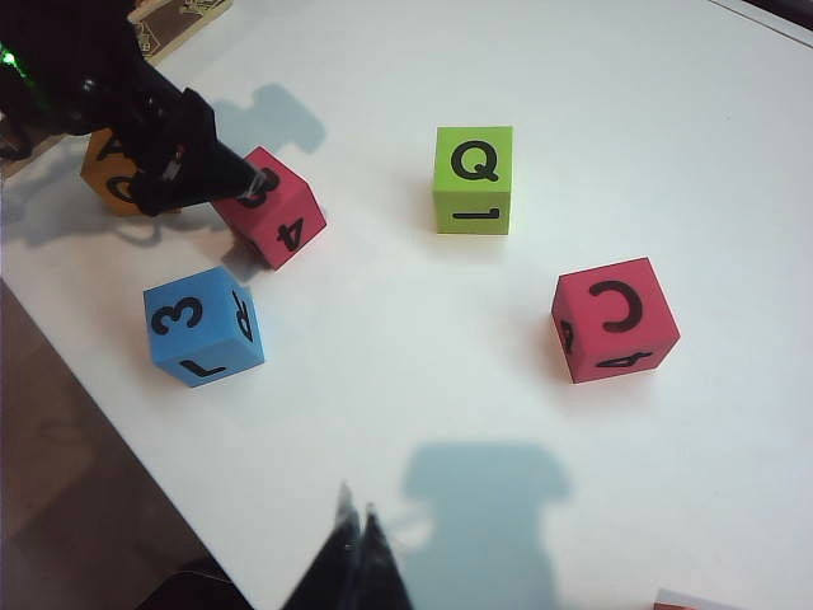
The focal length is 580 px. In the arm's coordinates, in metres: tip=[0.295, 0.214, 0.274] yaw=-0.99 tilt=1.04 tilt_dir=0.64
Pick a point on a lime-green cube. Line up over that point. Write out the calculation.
Lime-green cube: at (473, 155)
Spot straight below the gripper: (445, 588)
Offset right in the image ≈ 0.022 m
Offset up in the image ≈ 0.248 m
Image right, in the arm's axes = (cos(yaw), sin(yaw)) = (cos(-0.99), sin(-0.99)) = (0.549, -0.836)
Image up, in the arm's axes = (-sin(yaw), cos(yaw)) = (0.836, 0.549)
Move = offset right × image right + offset up × image up = 0.022 × (0.549, -0.836) + 0.248 × (0.836, 0.549) = (0.219, 0.118) m
Goal = tip + move = (0.295, 0.214) + (0.219, 0.118) = (0.514, 0.332) m
Length of the move = √(0.219² + 0.118²) = 0.249 m
Lined up before moving (within 0.02 m)? 0.249 ≥ 0.02, so no
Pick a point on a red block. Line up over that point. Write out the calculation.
Red block: at (616, 329)
Spot straight below the gripper: (445, 588)
Offset right in the image ≈ 0.095 m
Offset up in the image ≈ 0.124 m
Image right, in the arm's axes = (cos(yaw), sin(yaw)) = (cos(-0.99), sin(-0.99)) = (0.549, -0.836)
Image up, in the arm's axes = (-sin(yaw), cos(yaw)) = (0.836, 0.549)
Move = offset right × image right + offset up × image up = 0.095 × (0.549, -0.836) + 0.124 × (0.836, 0.549) = (0.156, -0.011) m
Goal = tip + move = (0.295, 0.214) + (0.156, -0.011) = (0.451, 0.203) m
Length of the move = √(0.156² + (-0.011)²) = 0.156 m
Lined up before moving (within 0.02 m)? 0.156 ≥ 0.02, so no
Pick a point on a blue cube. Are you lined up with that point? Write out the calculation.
Blue cube: at (201, 320)
Spot straight below the gripper: (445, 588)
Offset right in the image ≈ -0.140 m
Offset up in the image ≈ 0.136 m
Image right, in the arm's axes = (cos(yaw), sin(yaw)) = (cos(-0.99), sin(-0.99)) = (0.549, -0.836)
Image up, in the arm's axes = (-sin(yaw), cos(yaw)) = (0.836, 0.549)
Move = offset right × image right + offset up × image up = -0.140 × (0.549, -0.836) + 0.136 × (0.836, 0.549) = (0.037, 0.192) m
Goal = tip + move = (0.295, 0.214) + (0.037, 0.192) = (0.332, 0.406) m
Length of the move = √(0.037² + 0.192²) = 0.196 m
Lined up (within 0.02 m)? 0.196 ≥ 0.02, so no
